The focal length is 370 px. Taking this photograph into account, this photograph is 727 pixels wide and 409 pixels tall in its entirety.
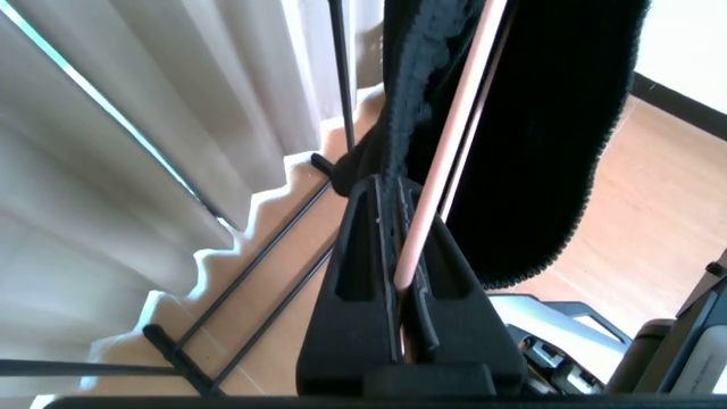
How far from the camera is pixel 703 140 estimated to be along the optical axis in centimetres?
130.9

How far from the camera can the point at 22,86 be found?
1.760 feet

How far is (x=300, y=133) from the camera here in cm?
119.8

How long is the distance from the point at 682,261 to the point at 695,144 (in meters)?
0.472

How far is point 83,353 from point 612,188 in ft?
5.707

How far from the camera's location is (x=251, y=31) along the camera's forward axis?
0.809 m

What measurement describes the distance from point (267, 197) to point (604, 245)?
3.661 feet

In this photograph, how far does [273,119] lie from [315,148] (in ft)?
0.736

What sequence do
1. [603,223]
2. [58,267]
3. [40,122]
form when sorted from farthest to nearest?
[603,223] > [58,267] > [40,122]

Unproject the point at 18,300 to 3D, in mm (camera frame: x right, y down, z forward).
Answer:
(-691, 192, 746)

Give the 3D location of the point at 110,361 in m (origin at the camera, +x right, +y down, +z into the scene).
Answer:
(-0.737, 0.463, 1.087)

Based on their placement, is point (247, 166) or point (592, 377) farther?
point (247, 166)

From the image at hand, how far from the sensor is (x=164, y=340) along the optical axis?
1.085 metres

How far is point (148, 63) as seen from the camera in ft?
2.223

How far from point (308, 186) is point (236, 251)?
1.061 feet

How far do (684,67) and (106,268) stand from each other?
186.3cm

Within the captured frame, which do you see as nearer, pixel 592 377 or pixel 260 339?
pixel 592 377

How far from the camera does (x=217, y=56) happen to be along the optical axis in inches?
28.83

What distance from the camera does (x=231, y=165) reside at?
3.490 ft

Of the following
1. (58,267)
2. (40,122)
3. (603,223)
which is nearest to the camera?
(40,122)

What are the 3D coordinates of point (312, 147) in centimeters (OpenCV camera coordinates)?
(-16.1, -20.3, 128.3)

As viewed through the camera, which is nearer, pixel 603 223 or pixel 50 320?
pixel 50 320

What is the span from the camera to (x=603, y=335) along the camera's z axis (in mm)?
849
